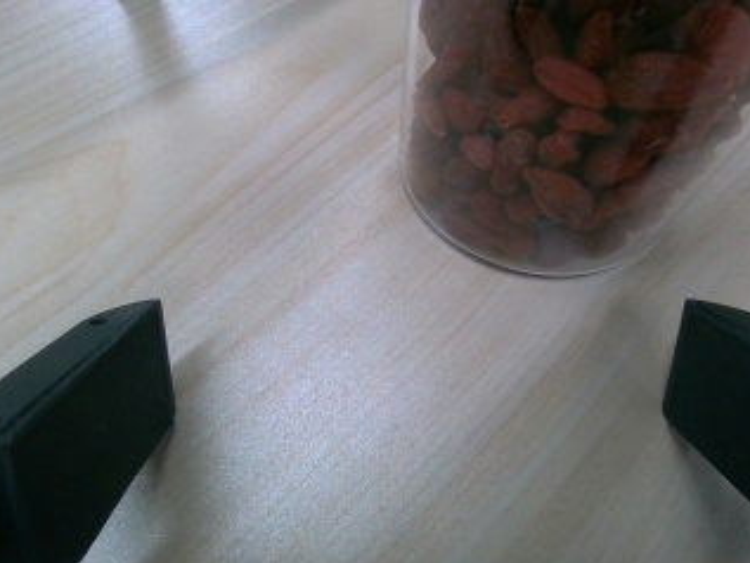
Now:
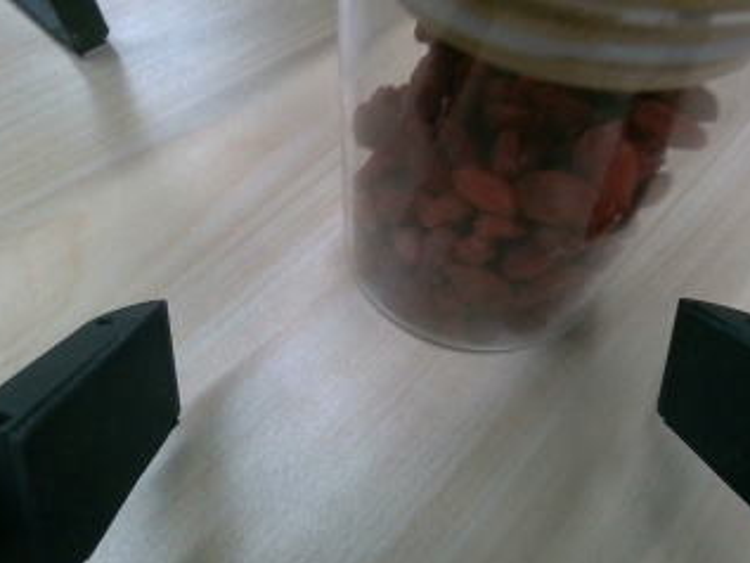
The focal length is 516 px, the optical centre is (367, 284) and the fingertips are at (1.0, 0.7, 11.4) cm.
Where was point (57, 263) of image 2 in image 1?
[102, 188]
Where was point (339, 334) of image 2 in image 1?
[396, 260]
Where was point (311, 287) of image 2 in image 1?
[365, 211]
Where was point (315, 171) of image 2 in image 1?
[367, 96]
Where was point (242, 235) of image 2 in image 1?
[292, 159]
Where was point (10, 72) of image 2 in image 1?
[44, 2]
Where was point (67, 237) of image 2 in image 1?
[111, 163]
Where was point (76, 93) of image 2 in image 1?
[114, 21]
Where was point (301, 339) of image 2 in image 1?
[356, 264]
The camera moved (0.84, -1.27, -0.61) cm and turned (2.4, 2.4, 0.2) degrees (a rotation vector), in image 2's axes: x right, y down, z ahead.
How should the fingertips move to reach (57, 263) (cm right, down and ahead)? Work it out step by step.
Match in image 1: (102, 188)
Lens distortion: small
With the camera's turn undone = (102, 188) rotated by (-2.4, -2.4, -0.2) degrees = (76, 209)
Parallax in y = 209 - 263 = -54 px
Pixels from centre = 209 - 284 = -75 px
Depth = (focal length × move down - pixels from centre × move ahead) / parallax = (516 × (-1.27) - (-75) × (-0.61)) / (-54) = (-655.32 - 45.75) / (-54) = -701.07 / (-54) = 13.0 cm
Right of the camera = (x - centre x) × depth / focal length = (57 - 367) × 13.0 / 516 = -7.8 cm
Down from the camera = (y - centre y) × depth / focal length = (263 - 284) × 13.0 / 516 = -0.5 cm
Offset = (right, down, depth) - fingertips = (-7.8, -0.5, 13.0) - (1.0, 0.7, 11.4) = (-8.8, -1.2, 1.6) cm
Between the fingers? no
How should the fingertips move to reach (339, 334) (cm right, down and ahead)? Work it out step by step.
Match in image 1: (396, 260)
Lens distortion: small
With the camera's turn undone = (396, 260) rotated by (-2.4, -2.4, -0.2) degrees = (374, 282)
Parallax in y = 282 - 334 = -52 px
Pixels from centre = 282 - 284 = -2 px
Depth = (focal length × move down - pixels from centre × move ahead) / parallax = (516 × (-1.27) - (-2) × (-0.61)) / (-52) = (-655.32 - 1.22) / (-52) = -656.54 / (-52) = 12.6 cm
Right of the camera = (x - centre x) × depth / focal length = (339 - 367) × 12.6 / 516 = -0.7 cm
Down from the camera = (y - centre y) × depth / focal length = (334 - 284) × 12.6 / 516 = 1.2 cm
Offset = (right, down, depth) - fingertips = (-0.7, 1.2, 12.6) - (1.0, 0.7, 11.4) = (-1.7, 0.5, 1.2) cm
Between the fingers? maybe
